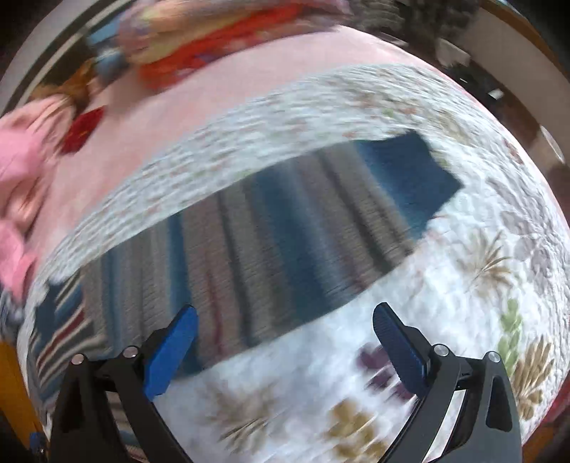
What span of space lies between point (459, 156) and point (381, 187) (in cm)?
11.7

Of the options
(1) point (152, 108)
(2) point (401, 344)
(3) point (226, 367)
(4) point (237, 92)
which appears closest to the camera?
(2) point (401, 344)

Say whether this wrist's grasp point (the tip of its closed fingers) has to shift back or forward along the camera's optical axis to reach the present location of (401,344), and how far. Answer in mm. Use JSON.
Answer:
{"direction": "back", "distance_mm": 54}

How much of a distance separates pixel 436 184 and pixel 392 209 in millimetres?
61

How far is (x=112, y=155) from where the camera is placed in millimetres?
292

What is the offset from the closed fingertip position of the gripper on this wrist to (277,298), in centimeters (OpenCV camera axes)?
(-0.7, 0.6, 3.0)

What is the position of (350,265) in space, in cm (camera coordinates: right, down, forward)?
(4.9, 1.8, 15.9)

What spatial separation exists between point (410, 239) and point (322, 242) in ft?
0.244

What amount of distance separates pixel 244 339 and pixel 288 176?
144 millimetres

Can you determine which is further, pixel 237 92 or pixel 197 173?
pixel 237 92

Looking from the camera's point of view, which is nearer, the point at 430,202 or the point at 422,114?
the point at 430,202

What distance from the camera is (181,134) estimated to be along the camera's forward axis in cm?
25.1

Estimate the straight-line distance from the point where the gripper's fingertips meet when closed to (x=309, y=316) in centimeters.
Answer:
3.3

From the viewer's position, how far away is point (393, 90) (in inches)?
8.45

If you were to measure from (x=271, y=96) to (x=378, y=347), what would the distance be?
11.86 inches

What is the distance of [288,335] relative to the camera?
0.150 metres

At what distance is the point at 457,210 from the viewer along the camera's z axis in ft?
0.511

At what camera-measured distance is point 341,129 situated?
20.2 centimetres

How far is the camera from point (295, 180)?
190mm

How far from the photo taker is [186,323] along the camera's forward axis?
3.89 inches

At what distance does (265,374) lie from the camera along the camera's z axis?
142mm

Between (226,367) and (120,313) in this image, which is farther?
(120,313)

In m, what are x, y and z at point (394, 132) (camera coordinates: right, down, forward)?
(0.117, -0.118, 0.191)

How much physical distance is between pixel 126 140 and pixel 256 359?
0.418 m

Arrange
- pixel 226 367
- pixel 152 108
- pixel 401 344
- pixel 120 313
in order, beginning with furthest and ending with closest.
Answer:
pixel 152 108 > pixel 120 313 > pixel 226 367 > pixel 401 344

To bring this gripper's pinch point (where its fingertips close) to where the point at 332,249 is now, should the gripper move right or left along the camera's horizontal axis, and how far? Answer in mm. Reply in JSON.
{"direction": "right", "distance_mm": 35}

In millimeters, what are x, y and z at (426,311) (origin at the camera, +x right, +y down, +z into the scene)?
(109, 54, 137)
